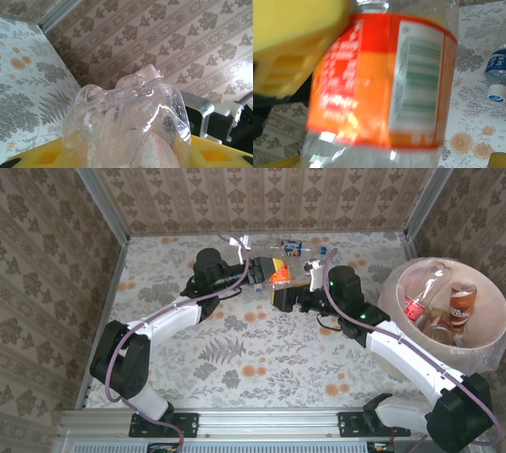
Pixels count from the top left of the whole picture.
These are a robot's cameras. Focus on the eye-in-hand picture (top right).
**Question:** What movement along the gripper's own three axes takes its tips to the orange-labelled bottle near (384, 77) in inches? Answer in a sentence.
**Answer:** In gripper coordinates, the offset from the fingertips to the orange-labelled bottle near (384, 77) is 0.2 inches to the left, 2.1 inches up and 0.8 inches back.

